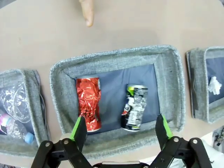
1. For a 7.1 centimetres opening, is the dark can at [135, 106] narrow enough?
Yes
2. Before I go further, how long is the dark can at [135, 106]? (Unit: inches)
4.3 inches
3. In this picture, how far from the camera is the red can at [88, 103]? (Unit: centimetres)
27.6 centimetres
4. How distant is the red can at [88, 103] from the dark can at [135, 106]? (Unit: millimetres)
107 millimetres
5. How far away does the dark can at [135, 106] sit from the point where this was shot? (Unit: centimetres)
29.0 centimetres
